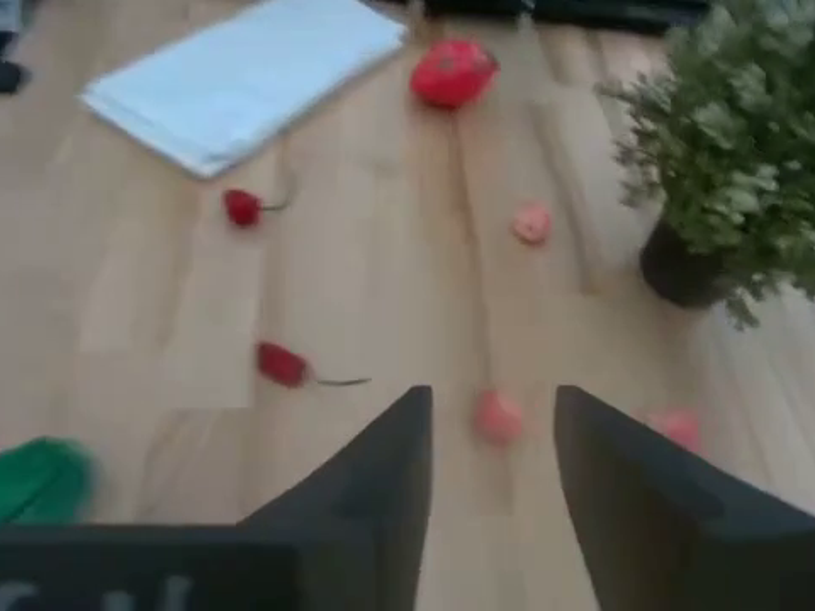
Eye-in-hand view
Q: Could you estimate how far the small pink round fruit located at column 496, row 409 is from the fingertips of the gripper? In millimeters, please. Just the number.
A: 215
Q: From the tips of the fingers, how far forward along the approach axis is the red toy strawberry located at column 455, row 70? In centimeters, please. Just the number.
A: 37.4
